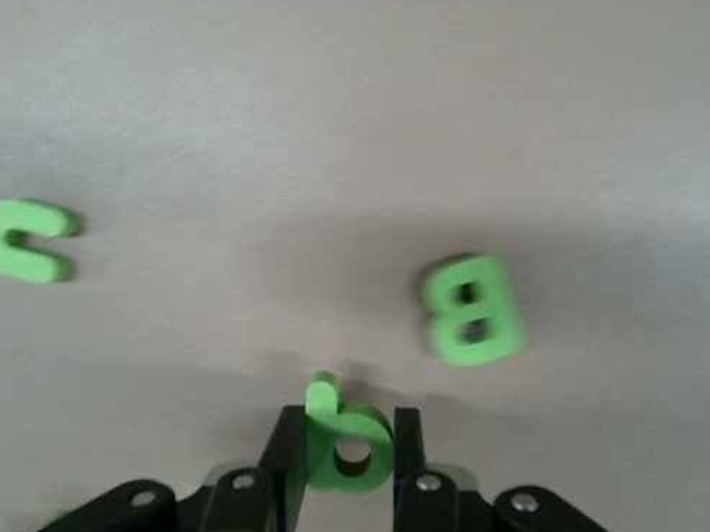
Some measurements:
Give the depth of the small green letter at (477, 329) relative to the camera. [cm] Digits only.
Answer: 17.3
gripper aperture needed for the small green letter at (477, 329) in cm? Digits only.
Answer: 2.5
